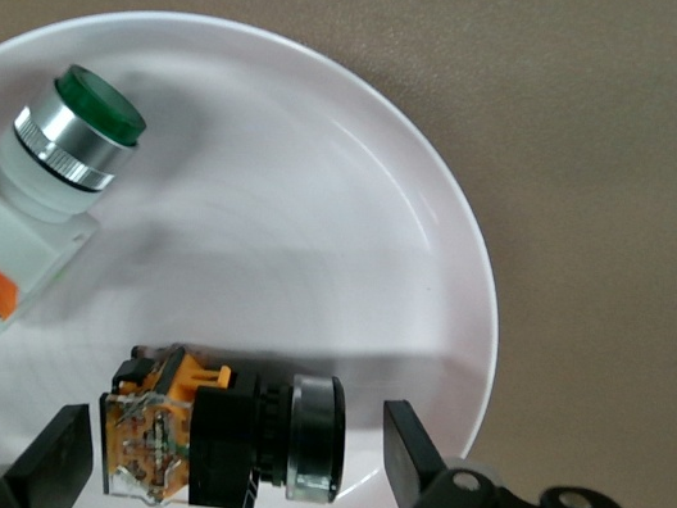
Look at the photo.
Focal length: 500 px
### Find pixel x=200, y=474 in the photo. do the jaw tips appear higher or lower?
Higher

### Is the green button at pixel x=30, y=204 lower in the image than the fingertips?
No

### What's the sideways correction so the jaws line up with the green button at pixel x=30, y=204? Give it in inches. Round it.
2 inches to the left

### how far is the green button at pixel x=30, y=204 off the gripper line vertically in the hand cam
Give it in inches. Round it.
3 inches up

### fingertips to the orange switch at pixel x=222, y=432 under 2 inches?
Yes

